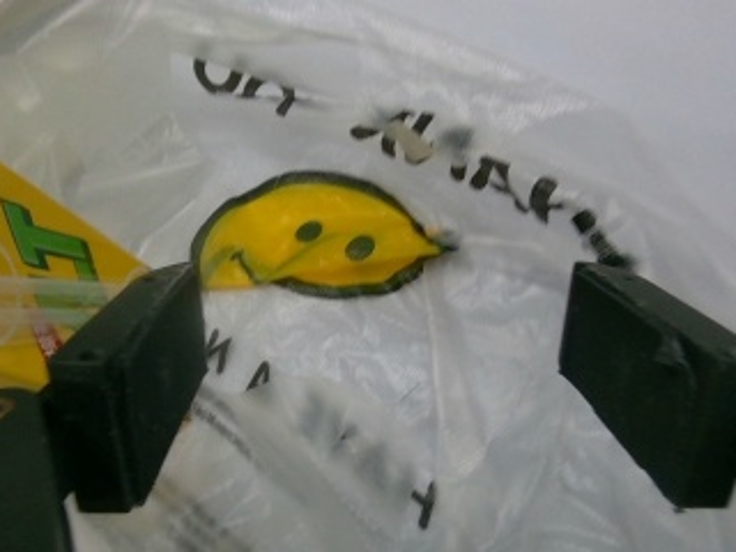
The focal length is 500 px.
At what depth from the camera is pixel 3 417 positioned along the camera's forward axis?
0.201 ft

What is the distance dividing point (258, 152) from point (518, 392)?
152 millimetres

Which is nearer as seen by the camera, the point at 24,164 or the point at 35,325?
the point at 35,325

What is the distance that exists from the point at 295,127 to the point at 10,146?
0.381ft

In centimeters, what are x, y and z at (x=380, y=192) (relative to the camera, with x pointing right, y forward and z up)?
(0.5, 20.1, 3.4)

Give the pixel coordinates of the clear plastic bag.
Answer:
(468,346)

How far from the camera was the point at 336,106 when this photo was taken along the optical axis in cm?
20.3

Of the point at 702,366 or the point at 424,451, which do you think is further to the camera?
the point at 424,451

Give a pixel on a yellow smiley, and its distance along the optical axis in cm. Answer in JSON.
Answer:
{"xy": [313, 244], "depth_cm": 20.2}

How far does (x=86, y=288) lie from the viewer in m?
0.15

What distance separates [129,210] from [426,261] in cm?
14.1

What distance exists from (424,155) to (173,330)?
0.12 meters

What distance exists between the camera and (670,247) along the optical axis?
0.539 feet

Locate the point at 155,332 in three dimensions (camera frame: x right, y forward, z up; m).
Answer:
(-0.034, 0.078, -0.009)

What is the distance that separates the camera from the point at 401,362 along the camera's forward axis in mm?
177

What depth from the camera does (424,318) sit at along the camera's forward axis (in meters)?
0.18

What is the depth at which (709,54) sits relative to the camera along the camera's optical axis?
7.87 inches

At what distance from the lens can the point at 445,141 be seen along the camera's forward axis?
173mm

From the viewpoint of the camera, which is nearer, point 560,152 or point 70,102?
point 560,152
